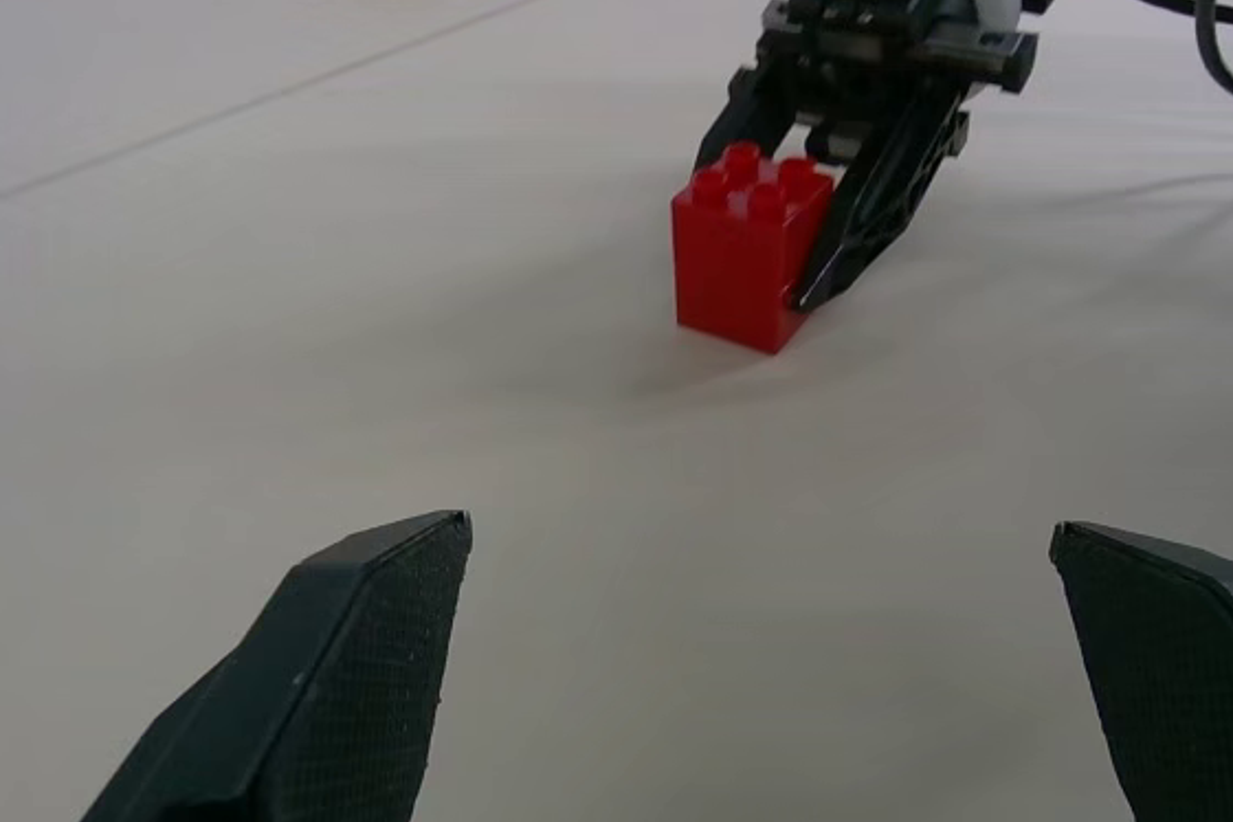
Operator: Across, is the red cube bigger than 0.87 inches? (yes/no)
Robot: Yes
Operator: At what distance from the camera does the red cube appear?
Robot: 8.9 inches
